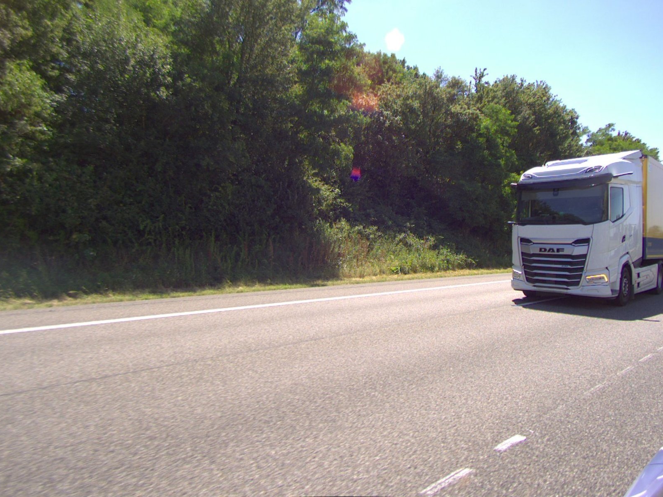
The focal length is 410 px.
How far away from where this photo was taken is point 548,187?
34.5 ft

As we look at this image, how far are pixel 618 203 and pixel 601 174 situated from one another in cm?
133

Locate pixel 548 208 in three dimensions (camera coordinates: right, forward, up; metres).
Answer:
(7.05, 11.54, 1.14)

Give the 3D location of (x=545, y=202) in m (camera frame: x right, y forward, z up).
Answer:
(7.01, 11.64, 1.32)

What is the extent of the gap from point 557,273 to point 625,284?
154 cm

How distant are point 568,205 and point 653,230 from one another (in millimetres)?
2280

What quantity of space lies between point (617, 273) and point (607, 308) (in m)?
0.95

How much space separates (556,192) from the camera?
10.3 metres

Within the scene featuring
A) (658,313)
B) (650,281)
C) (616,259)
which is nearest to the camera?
(658,313)

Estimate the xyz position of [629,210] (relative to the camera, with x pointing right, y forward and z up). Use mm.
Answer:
(8127, 9775, 941)

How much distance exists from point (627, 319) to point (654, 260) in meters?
6.47

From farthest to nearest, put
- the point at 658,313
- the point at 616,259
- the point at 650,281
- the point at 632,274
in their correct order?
the point at 650,281
the point at 632,274
the point at 616,259
the point at 658,313

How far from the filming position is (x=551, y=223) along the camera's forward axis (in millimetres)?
10129

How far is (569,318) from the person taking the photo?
783 cm

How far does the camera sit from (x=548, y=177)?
10388 mm

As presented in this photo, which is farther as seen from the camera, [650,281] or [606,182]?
[650,281]

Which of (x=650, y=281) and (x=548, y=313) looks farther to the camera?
(x=650, y=281)

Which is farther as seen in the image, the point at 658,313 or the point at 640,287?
the point at 640,287

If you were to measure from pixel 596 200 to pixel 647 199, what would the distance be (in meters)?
1.22

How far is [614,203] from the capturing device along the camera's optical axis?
10147 millimetres

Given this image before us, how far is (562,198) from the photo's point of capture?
460 inches

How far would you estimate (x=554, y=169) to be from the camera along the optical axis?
10300 millimetres

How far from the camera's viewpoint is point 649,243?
10.9 m
